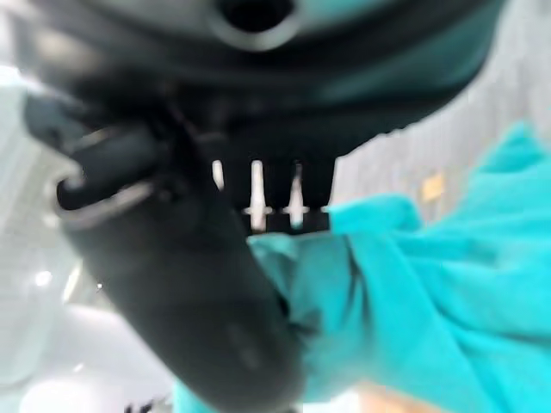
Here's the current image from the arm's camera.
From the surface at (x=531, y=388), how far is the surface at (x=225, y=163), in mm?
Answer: 138 millimeters
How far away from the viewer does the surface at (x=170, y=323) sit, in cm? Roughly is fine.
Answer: It's about 7 centimeters away.
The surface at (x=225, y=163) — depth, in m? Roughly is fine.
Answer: Estimated at 0.08 meters.
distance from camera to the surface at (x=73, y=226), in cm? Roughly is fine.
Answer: Depth: 6 centimeters.
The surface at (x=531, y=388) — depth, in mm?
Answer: It's about 94 millimeters away.
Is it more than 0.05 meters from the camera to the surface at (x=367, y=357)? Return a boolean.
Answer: True
